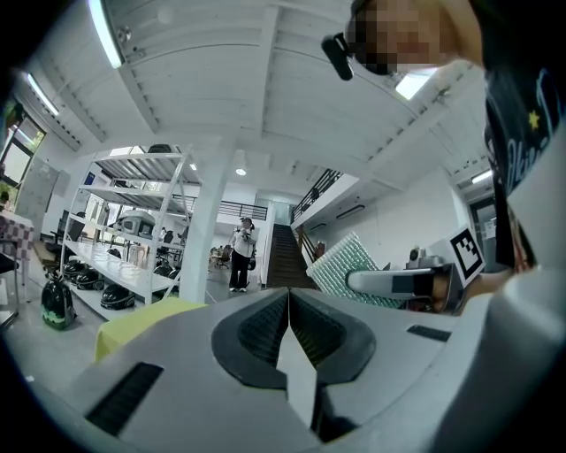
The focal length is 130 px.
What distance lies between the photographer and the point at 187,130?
157.8 cm

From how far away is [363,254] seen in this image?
0.155 meters

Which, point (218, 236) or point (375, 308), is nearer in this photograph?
point (375, 308)

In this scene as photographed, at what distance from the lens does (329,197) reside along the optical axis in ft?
11.612

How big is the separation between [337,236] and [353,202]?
60.62 inches

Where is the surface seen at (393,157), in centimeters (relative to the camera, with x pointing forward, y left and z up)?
(173.2, -176.5, 110.9)

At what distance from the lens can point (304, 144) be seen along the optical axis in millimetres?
1952

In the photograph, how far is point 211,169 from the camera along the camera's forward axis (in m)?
1.509

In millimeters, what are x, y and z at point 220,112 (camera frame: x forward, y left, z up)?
(1490, 952, 1628)

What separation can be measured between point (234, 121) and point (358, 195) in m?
3.296

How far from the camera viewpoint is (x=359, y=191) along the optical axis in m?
3.124

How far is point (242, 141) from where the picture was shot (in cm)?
178.4

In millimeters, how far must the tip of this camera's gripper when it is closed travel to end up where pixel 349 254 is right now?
92

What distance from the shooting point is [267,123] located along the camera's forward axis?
1.687 m

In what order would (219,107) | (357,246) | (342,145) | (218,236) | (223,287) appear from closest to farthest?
1. (357,246)
2. (219,107)
3. (342,145)
4. (223,287)
5. (218,236)

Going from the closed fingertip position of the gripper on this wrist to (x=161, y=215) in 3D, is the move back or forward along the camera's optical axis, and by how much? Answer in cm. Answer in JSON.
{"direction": "forward", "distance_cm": 75.7}

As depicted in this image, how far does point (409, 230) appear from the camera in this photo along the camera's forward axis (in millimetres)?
2254

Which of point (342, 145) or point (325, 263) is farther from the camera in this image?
point (342, 145)

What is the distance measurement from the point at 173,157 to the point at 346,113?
2.086 meters

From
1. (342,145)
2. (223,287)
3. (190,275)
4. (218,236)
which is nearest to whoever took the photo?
(190,275)

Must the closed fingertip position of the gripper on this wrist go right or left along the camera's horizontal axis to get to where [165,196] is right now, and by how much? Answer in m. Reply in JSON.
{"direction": "left", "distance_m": 1.031}

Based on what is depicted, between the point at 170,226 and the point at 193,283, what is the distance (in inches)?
213.18

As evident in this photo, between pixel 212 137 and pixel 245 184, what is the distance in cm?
578.8

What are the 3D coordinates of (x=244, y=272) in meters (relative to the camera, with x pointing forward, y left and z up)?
(2.597, 0.857, -0.972)

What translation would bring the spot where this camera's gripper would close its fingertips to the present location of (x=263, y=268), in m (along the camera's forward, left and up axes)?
(3.100, 0.562, -1.035)

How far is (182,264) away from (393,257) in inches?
151.00
